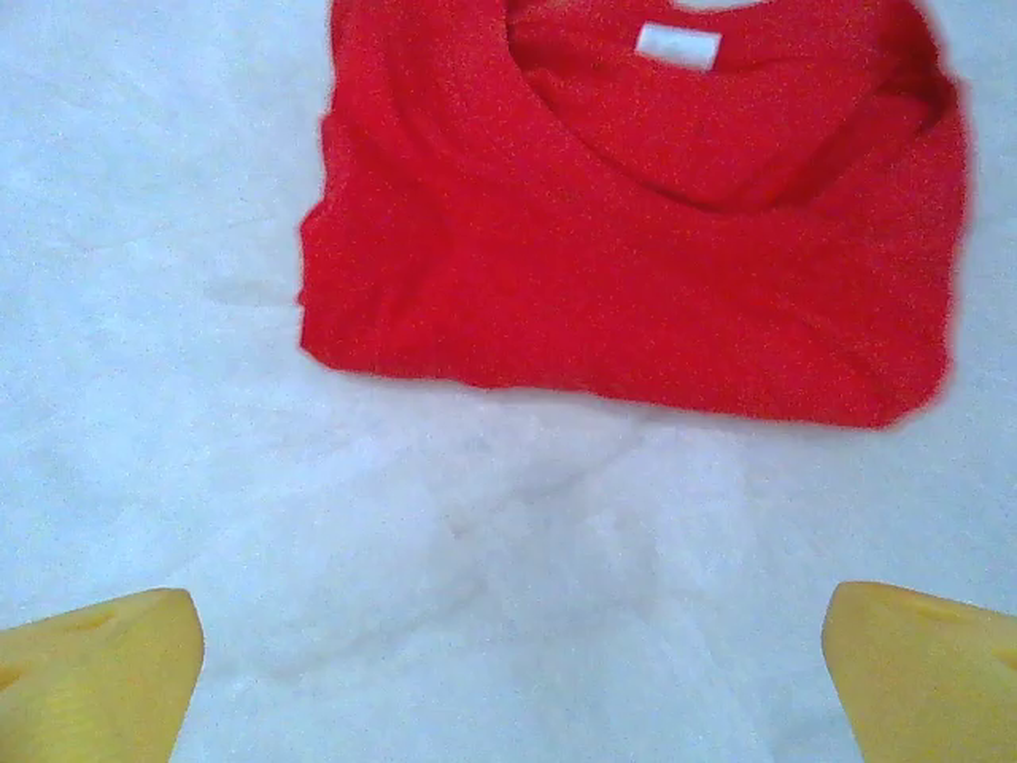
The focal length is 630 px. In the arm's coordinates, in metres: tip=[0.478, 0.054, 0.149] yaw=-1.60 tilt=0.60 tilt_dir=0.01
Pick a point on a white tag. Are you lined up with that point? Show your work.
White tag: pixel (679, 46)
Going straight down, the gripper lands at: (520, 530)
Offset right in the picture ≈ 0.066 m
Offset up in the picture ≈ 0.183 m
Picture right, in the arm's axes = (cos(yaw), sin(yaw)) = (cos(-1.60), sin(-1.60)) = (-0.029, -1.000)
Picture up, in the arm's axes = (-sin(yaw), cos(yaw)) = (1.000, -0.029)
Move = offset right × picture right + offset up × picture up = 0.066 × (-0.029, -1.000) + 0.183 × (1.000, -0.029) = (0.181, -0.071) m
New position = tip + move = (0.478, 0.054) + (0.181, -0.071) = (0.659, -0.017) m
Distance to move = √(0.181² + (-0.071)²) = 0.194 m
Lined up (within 0.02 m)? 0.194 ≥ 0.02, so no
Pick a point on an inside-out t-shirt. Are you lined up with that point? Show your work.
Inside-out t-shirt: pixel (636, 239)
Going straight down, the gripper lands at: (520, 530)
Offset right in the picture ≈ 0.043 m
Offset up in the picture ≈ 0.101 m
Picture right, in the arm's axes = (cos(yaw), sin(yaw)) = (cos(-1.60), sin(-1.60)) = (-0.029, -1.000)
Picture up, in the arm's axes = (-sin(yaw), cos(yaw)) = (1.000, -0.029)
Move = offset right × picture right + offset up × picture up = 0.043 × (-0.029, -1.000) + 0.101 × (1.000, -0.029) = (0.100, -0.046) m
New position = tip + move = (0.478, 0.054) + (0.100, -0.046) = (0.578, 0.008) m
Distance to move = √(0.100² + (-0.046)²) = 0.110 m
Lined up (within 0.02 m)? 0.110 ≥ 0.02, so no
